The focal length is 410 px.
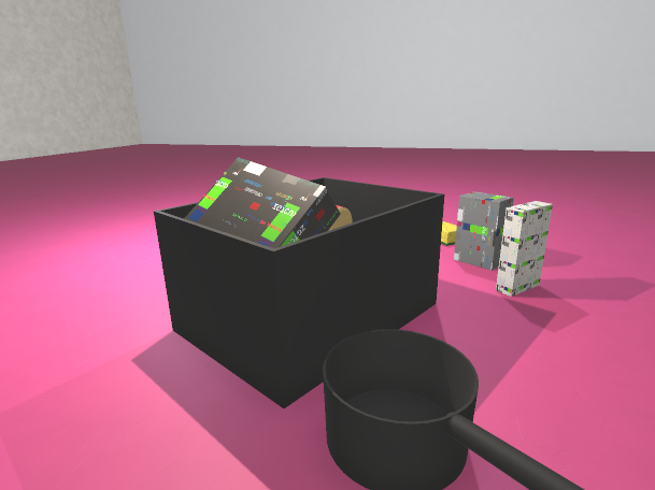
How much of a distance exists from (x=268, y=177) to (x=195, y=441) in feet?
1.23

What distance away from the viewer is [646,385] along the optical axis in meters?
0.57

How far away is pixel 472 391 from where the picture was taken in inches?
17.77

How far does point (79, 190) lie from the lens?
6.615 feet

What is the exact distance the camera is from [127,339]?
0.70 m

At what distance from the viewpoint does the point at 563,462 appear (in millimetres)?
450

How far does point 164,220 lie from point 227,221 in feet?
0.37

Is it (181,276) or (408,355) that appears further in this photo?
(181,276)

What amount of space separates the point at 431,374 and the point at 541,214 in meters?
0.46

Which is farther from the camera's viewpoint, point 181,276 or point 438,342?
point 181,276

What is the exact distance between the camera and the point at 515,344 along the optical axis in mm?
671

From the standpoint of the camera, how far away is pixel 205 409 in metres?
0.54

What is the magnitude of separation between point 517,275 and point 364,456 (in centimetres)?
56.2

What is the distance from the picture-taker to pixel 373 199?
0.84 meters

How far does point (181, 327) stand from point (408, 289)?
397 mm

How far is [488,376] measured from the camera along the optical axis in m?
0.59

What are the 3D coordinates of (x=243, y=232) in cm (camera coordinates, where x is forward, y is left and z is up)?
(58.3, 12.0, 1.8)

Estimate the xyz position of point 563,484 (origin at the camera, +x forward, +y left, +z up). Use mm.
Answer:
(296, -170, -172)

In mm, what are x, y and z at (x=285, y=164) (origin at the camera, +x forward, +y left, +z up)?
(2756, 283, 539)

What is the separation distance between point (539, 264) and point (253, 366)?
0.63 meters
